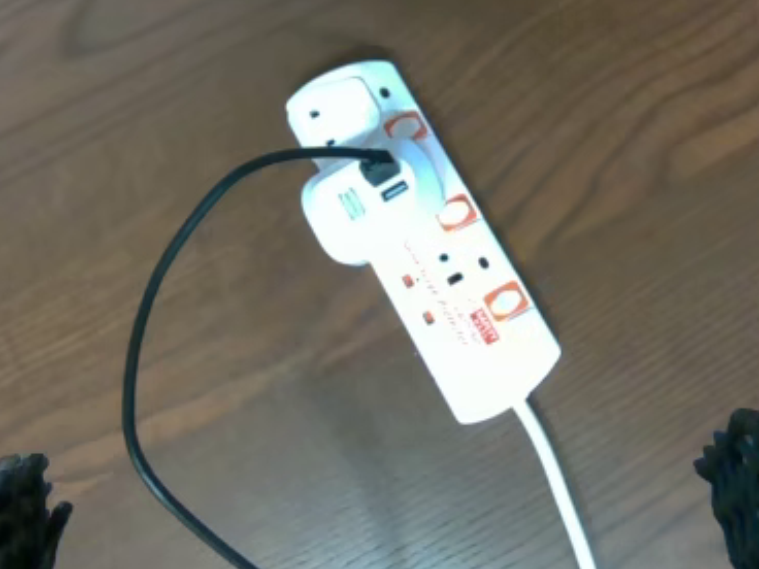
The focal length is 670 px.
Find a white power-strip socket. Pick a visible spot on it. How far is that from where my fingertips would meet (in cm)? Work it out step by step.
Where the fingertips would meet: at (353, 494), depth: about 9.5 cm
White power-strip socket: at (423, 238), depth: about 36.1 cm
Forward = object depth - fingertip depth = 36.1 - 9.5 = 26.6 cm
Right of the fingertips: about 3.7 cm
Down from the fingertips: about -4.0 cm
Total distance = sqrt(forward^2 + right^2 + down^2) = sqrt(26.6^2 + 3.7^2 + (-4.0)^2) = 27.2 cm
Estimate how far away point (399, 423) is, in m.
0.376
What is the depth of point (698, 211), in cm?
36.9
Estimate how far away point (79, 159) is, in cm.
42.5
